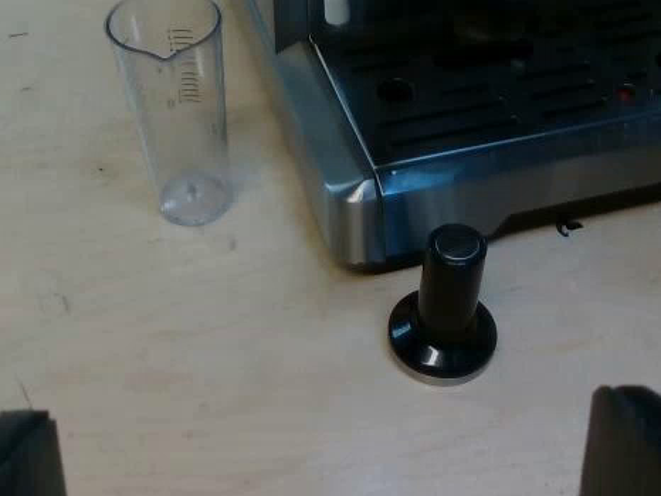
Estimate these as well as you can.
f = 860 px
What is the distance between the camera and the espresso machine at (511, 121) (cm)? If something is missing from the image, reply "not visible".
~42.7 cm.

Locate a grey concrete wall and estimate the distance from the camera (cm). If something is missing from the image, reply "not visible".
not visible

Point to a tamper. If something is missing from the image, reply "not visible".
(443, 308)

